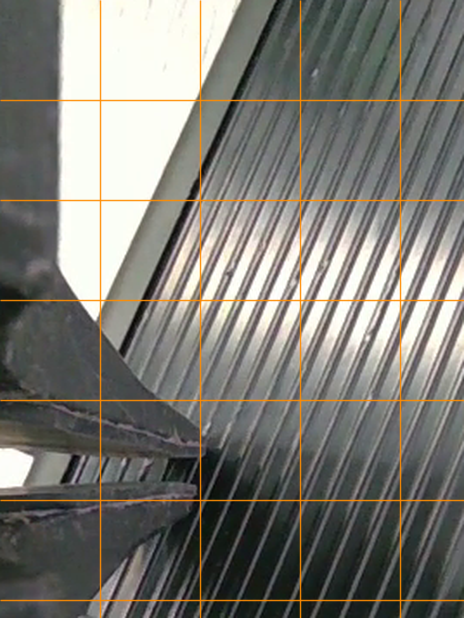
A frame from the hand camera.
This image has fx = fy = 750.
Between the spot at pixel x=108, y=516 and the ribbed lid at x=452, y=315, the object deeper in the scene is the ribbed lid at x=452, y=315.
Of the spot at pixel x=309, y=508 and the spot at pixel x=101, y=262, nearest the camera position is the spot at pixel x=309, y=508.
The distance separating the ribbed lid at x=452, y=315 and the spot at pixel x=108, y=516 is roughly ten centimetres.
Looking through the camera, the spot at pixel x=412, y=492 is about fifteen centimetres away.
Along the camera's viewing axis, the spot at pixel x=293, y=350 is seventeen centimetres out.
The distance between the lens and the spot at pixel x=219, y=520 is sixteen centimetres.
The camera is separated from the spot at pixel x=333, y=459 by sixteen centimetres.
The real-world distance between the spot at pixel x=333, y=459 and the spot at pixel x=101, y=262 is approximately fourteen centimetres.
